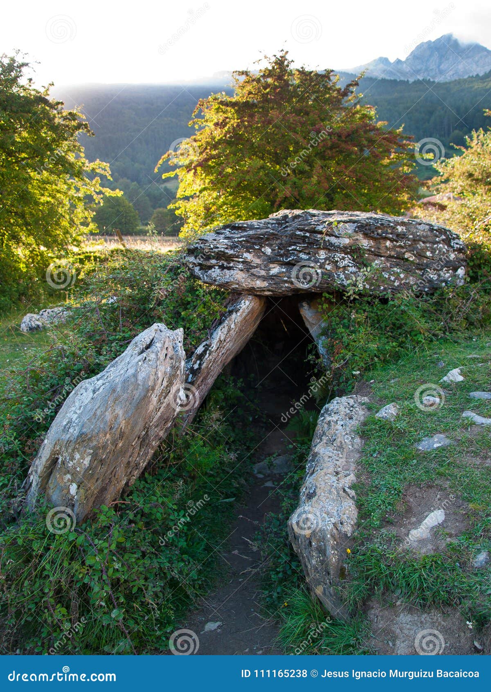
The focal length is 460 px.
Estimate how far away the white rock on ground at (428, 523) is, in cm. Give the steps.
Endpoints: (410, 540), (444, 510)
Real size ≈ 38.0 cm
Apparent size = sqrt((444 - 410)^2 + (540 - 510)^2) = 45 px
Distance from the camera = focal length * real size / apparent size = 460 * 38.0 / 45 = 388.4 cm
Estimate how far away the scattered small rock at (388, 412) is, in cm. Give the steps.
Endpoints: (376, 417), (396, 403)
Real size ≈ 27.8 cm
Apparent size = sqrt((396 - 376)^2 + (417 - 403)^2) = 24 px
Distance from the camera = focal length * real size / apparent size = 460 * 27.8 / 24 = 532.8 cm
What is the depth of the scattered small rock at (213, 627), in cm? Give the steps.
Endpoints: (203, 628), (222, 624)
Real size ≈ 18.0 cm
Apparent size = sqrt((222 - 203)^2 + (628 - 624)^2) = 19 px
Distance from the camera = focal length * real size / apparent size = 460 * 18.0 / 19 = 435.8 cm
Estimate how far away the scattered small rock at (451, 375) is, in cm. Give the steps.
Endpoints: (439, 382), (463, 376)
Real size ≈ 30.0 cm
Apparent size = sqrt((463 - 439)^2 + (382 - 376)^2) = 25 px
Distance from the camera = focal length * real size / apparent size = 460 * 30.0 / 25 = 552.0 cm
